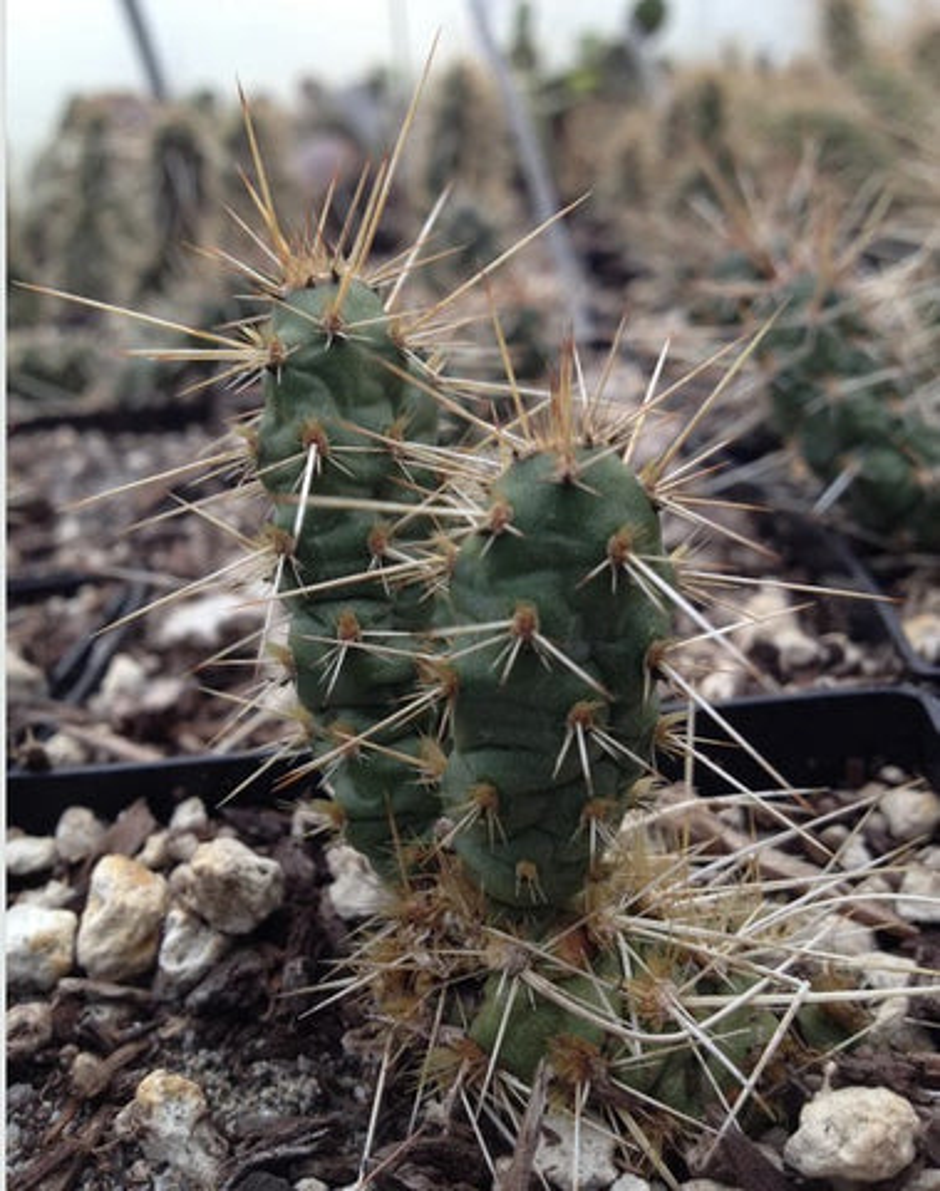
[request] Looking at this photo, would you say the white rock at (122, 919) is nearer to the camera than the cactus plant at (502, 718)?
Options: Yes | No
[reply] No
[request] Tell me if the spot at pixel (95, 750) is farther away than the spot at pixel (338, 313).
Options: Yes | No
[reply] Yes
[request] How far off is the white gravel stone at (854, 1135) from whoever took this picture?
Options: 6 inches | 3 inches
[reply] 6 inches
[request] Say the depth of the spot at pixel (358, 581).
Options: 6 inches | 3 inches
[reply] 6 inches
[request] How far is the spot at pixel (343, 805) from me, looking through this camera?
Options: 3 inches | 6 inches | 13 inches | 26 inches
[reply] 6 inches
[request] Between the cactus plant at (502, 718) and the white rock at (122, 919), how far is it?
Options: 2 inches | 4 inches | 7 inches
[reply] 2 inches
